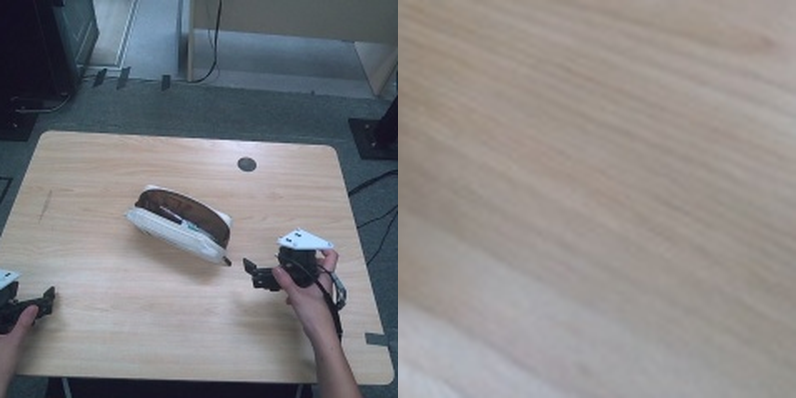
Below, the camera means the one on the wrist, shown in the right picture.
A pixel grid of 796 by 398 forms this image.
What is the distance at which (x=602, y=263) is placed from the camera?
0.181 meters

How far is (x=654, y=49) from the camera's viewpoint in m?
0.219

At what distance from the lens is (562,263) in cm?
18.0

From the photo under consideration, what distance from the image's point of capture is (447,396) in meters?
0.161

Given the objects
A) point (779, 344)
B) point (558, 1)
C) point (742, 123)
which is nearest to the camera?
point (779, 344)

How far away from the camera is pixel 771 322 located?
177mm

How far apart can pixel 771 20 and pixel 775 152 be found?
0.046 meters

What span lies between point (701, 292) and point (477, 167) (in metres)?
0.060

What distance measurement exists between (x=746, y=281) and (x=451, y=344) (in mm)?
65

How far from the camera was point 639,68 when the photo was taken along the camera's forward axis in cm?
21.5

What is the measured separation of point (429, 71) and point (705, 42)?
0.075 m

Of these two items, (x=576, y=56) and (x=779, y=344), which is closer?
(x=779, y=344)

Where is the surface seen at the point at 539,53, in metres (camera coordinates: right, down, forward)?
(-0.016, -0.039, 0.216)

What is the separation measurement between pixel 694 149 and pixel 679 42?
0.119 feet

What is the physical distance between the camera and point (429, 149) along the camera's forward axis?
0.640 feet

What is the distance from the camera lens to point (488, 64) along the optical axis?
8.36 inches

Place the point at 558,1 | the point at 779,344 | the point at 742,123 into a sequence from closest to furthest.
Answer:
the point at 779,344, the point at 742,123, the point at 558,1

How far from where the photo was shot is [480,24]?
220mm

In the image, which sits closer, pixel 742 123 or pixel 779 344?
pixel 779 344

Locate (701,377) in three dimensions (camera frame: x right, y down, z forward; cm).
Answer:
(2.0, 3.6, 16.8)

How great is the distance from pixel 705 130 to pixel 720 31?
0.036 meters

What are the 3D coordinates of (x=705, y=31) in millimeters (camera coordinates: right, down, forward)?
(29, -46, 224)
